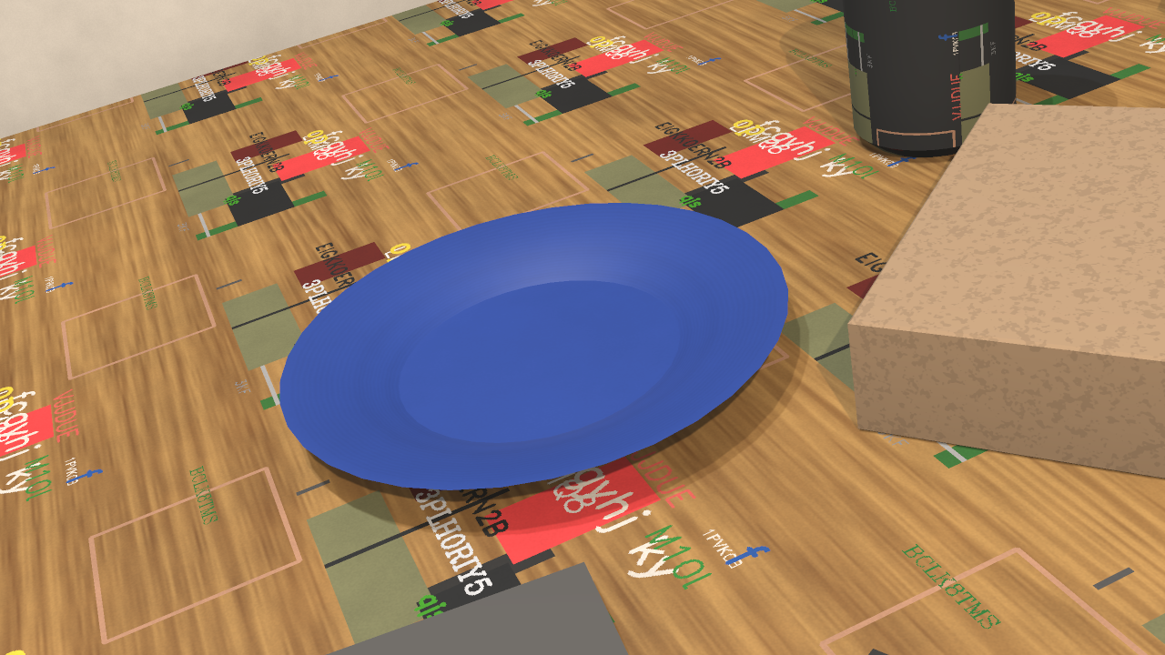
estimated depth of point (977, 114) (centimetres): 50.1
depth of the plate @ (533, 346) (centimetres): 44.4
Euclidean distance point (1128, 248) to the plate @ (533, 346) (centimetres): 19.2
